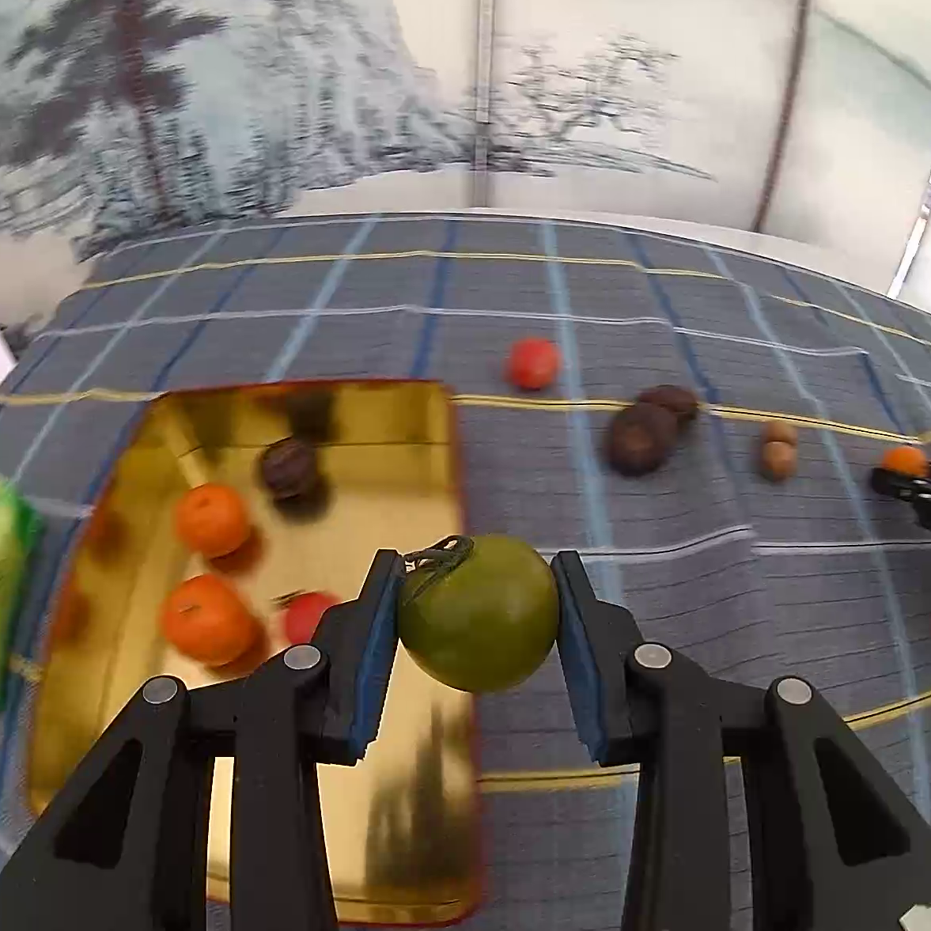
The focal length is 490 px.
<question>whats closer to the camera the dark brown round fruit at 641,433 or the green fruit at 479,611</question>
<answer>the green fruit</answer>
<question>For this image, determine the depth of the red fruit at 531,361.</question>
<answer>around 30.5 cm</answer>
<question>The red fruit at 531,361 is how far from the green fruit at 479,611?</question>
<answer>around 23.1 cm</answer>
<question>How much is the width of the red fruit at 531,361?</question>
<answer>around 3.1 cm</answer>
